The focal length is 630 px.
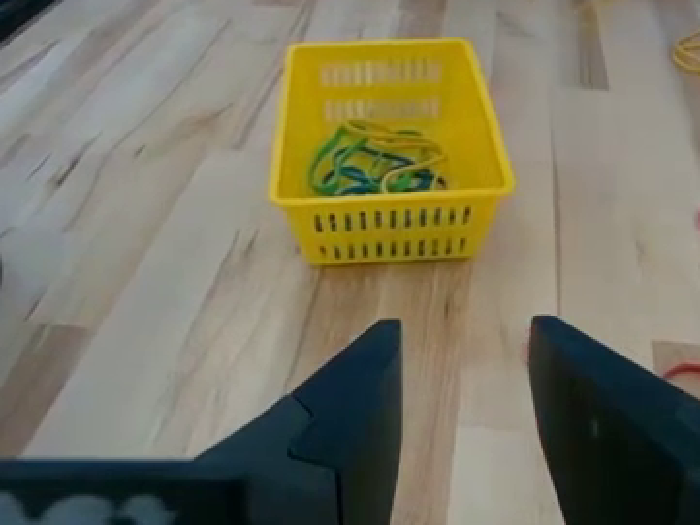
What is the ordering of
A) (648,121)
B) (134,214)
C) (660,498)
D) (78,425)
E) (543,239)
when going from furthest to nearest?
(648,121) > (134,214) > (543,239) > (78,425) > (660,498)

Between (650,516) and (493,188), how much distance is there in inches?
9.01

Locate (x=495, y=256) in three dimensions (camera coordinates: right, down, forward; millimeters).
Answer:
(78, -3, 332)

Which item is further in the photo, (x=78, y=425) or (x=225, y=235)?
(x=225, y=235)

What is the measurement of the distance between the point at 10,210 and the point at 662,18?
52.0cm

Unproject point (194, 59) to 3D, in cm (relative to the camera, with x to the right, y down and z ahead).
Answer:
(-12.1, -16.1, 50.3)

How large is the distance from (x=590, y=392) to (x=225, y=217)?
0.310 m

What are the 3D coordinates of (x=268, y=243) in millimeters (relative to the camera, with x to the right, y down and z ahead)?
(-44, -11, 351)

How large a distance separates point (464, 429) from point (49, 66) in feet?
1.416

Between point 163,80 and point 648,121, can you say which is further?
point 163,80

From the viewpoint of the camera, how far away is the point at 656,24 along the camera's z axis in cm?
50.9

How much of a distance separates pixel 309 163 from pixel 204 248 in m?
0.078

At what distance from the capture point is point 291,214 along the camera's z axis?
0.293 m

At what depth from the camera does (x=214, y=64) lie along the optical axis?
49.4 cm

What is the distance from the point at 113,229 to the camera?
1.206 feet

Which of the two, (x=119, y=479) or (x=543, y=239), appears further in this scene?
(x=543, y=239)

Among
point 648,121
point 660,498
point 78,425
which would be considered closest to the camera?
point 660,498

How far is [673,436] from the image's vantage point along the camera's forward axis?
0.064m

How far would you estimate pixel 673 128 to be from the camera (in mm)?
402

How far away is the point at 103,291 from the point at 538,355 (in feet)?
0.924

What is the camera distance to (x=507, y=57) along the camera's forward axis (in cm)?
48.1

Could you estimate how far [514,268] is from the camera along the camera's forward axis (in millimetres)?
325

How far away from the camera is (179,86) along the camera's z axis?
0.475m
